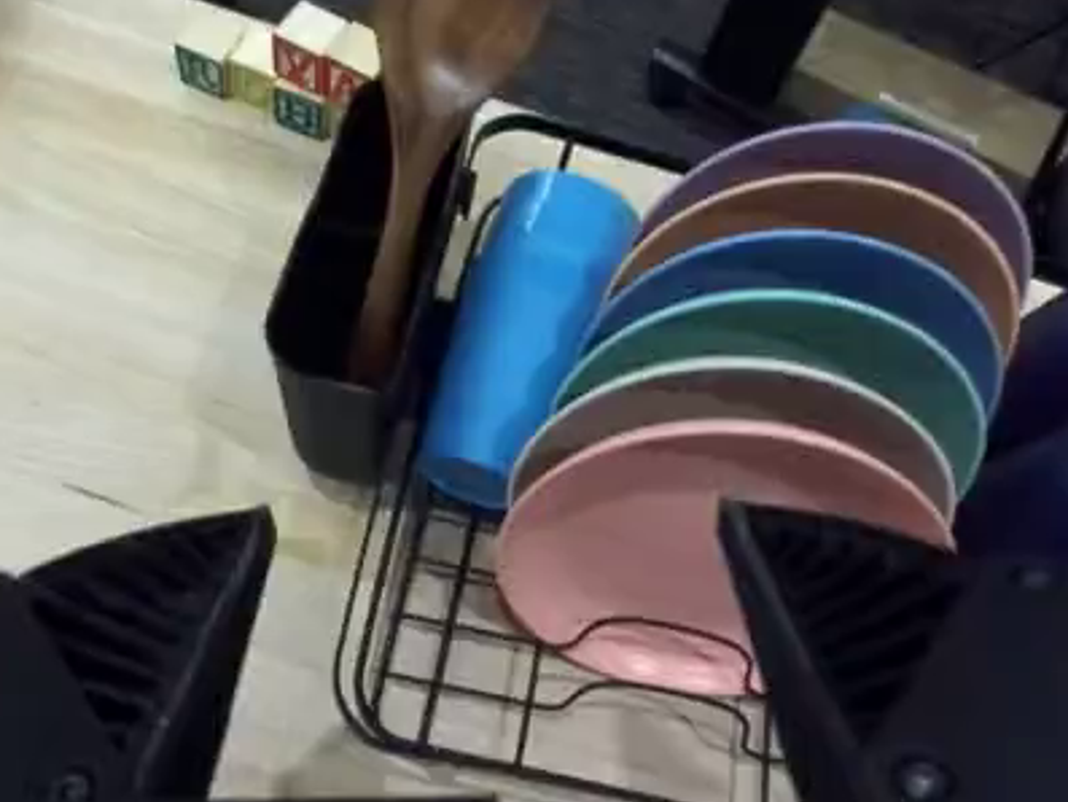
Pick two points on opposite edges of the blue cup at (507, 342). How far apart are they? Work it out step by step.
Physical size ≈ 16.2 cm
Edge pixels: (438, 489), (586, 178)
Size in the image = √((586 - 438)² + (489 - 178)²) = 344 px
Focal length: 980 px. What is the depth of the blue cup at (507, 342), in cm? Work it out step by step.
Depth = focal length × physical size / size in the image = 980 × 16.2 / 344 = 46.2 cm
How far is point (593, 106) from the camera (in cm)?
183.0
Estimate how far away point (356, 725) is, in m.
0.42
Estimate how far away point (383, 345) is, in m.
0.41
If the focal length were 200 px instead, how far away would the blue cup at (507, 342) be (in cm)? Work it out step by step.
Depth = focal length × physical size / size in the image = 200 × 16.2 / 344 = 9.4 cm
